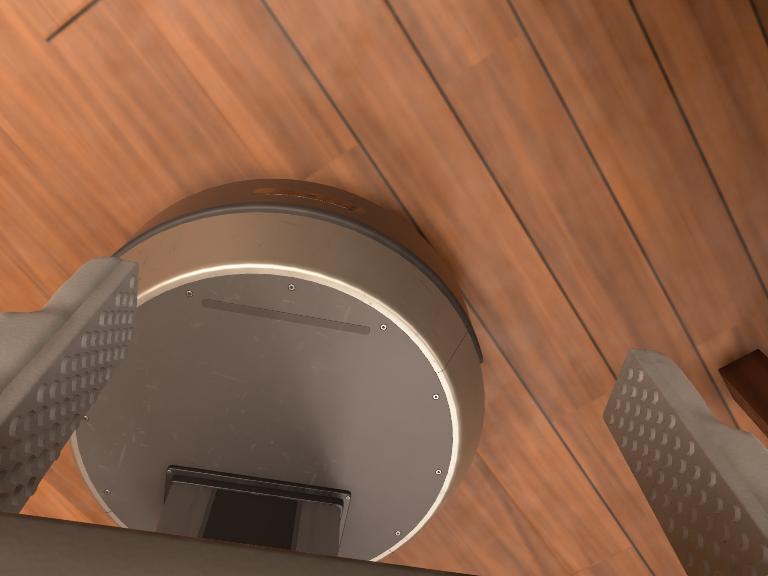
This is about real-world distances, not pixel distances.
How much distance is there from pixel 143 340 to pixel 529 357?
1.954 ft

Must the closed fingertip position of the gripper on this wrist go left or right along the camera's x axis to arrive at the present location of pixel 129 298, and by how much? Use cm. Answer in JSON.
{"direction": "left", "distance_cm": 5.3}

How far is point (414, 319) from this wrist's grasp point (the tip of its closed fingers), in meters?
0.607

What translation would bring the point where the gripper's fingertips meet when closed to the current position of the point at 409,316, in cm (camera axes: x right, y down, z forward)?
(2.9, 2.0, 60.2)

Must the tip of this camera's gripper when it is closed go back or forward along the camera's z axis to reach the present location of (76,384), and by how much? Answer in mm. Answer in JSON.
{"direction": "back", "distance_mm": 38}

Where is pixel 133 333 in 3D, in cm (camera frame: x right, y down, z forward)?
(-5.5, 1.0, 14.5)

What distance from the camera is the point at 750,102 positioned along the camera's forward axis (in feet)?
2.962

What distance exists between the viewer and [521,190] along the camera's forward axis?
0.949 m

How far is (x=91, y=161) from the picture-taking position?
0.921 meters

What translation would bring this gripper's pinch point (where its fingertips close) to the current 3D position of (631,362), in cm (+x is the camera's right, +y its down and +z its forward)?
(5.6, 0.4, -0.1)

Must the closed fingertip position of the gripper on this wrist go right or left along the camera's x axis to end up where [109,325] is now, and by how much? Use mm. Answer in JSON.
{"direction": "left", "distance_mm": 53}

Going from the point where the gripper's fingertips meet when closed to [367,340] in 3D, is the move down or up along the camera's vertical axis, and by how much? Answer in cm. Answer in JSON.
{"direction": "down", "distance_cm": 4.7}

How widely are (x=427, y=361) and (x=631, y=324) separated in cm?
43.5

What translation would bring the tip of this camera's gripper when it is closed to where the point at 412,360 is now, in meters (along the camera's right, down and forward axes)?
(0.033, 0.071, 0.615)

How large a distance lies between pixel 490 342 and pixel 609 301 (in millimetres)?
193

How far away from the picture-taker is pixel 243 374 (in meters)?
0.771

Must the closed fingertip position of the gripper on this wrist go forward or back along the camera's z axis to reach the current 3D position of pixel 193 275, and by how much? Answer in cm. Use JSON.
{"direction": "forward", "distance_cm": 56.8}

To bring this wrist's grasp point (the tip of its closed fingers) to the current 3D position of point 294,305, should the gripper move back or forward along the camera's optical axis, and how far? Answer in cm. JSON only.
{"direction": "forward", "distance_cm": 58.3}

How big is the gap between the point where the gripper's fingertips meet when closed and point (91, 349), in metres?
0.062

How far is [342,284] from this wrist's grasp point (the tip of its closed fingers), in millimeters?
577
